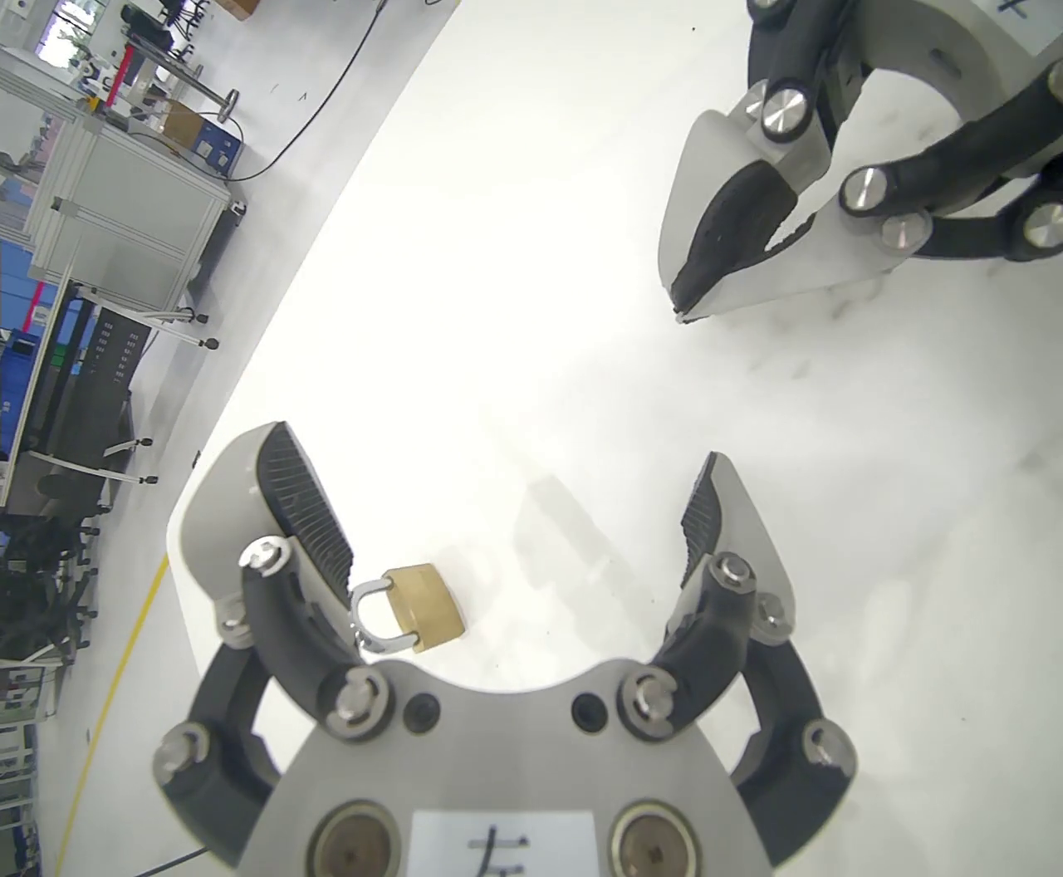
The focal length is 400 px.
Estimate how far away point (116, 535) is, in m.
2.926
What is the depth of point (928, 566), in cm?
12.6
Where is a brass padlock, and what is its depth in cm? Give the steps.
Position in the image: (422, 604)
Opposite edges: (387, 571), (417, 651)
Size in the image = sqrt((417 - 387)^2 + (651 - 571)^2) = 85 px
Physical size: about 4.3 cm
Distance from the camera = focal length * physical size / size in the image = 400 * 4.3 / 85 = 20.2 cm
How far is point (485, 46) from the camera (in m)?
0.285
